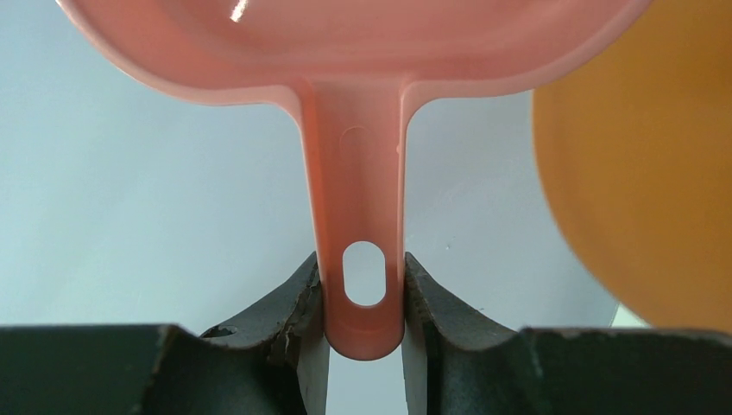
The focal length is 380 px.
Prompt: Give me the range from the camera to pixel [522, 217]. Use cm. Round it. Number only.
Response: 39

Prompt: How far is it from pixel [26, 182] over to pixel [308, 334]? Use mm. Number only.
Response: 459

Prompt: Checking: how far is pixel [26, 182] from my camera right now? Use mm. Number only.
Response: 381

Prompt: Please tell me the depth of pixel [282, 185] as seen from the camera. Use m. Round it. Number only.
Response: 0.38

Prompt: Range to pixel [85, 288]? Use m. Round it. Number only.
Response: 0.41

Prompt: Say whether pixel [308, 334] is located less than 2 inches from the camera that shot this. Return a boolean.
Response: false

